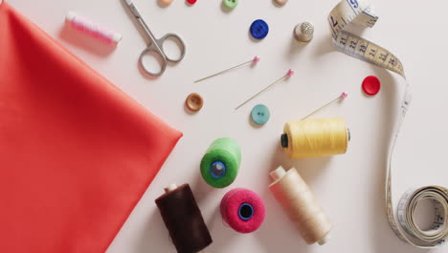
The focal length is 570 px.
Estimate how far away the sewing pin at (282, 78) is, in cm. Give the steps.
Opposite edges: (235, 110), (292, 69)
Actual size: about 5.6 cm
Size in pixels = sqrt((292 - 235)^2 + (110 - 69)^2) = 70 px
Depth = focal length * actual size / size in pixels = 570 * 5.6 / 70 = 45.6 cm
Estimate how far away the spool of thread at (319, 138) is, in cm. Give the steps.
Opposite edges: (280, 140), (349, 135)
Actual size: about 5.2 cm
Size in pixels = sqrt((349 - 280)^2 + (140 - 135)^2) = 69 px
Depth = focal length * actual size / size in pixels = 570 * 5.2 / 69 = 43.0 cm
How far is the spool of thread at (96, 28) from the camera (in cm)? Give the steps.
Opposite edges: (65, 16), (119, 41)
Actual size: about 4.5 cm
Size in pixels = sqrt((119 - 65)^2 + (41 - 16)^2) = 60 px
Depth = focal length * actual size / size in pixels = 570 * 4.5 / 60 = 42.8 cm
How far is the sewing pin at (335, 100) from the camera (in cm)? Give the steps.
Opposite edges: (303, 120), (347, 92)
Actual size: about 4.2 cm
Size in pixels = sqrt((347 - 303)^2 + (120 - 92)^2) = 52 px
Depth = focal length * actual size / size in pixels = 570 * 4.2 / 52 = 46.0 cm
